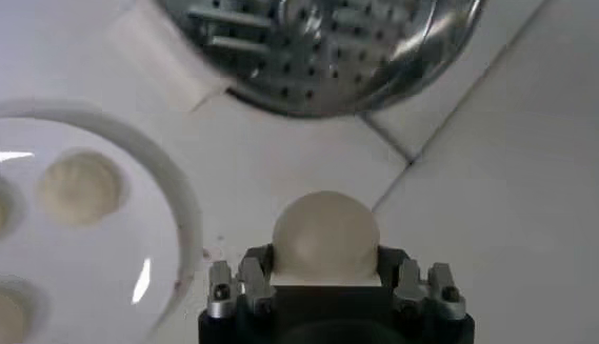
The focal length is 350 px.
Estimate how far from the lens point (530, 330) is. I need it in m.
From where the picture was taken, point (530, 330) is about 0.711 metres away.

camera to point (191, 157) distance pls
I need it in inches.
In camera coordinates, point (191, 157) has a depth of 18.7 inches.

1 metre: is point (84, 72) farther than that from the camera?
No

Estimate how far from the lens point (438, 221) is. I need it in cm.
Point (438, 221) sits 60.0 centimetres from the camera.

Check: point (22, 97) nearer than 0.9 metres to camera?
Yes

